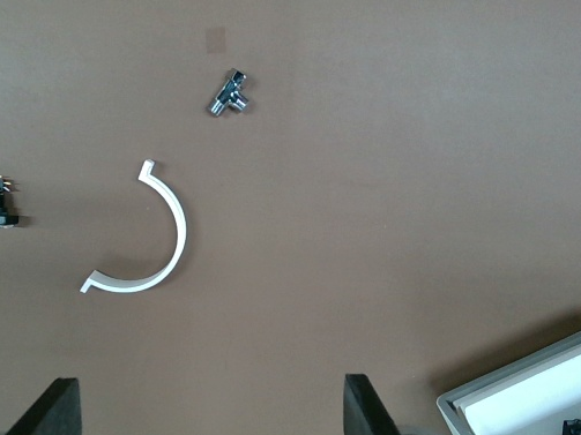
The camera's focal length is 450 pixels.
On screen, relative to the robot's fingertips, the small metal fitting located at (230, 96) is higher.
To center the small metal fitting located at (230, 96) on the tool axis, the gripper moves 0.5 centimeters left and 17.4 centimeters up.
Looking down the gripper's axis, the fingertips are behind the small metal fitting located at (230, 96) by 38.7 centimeters.
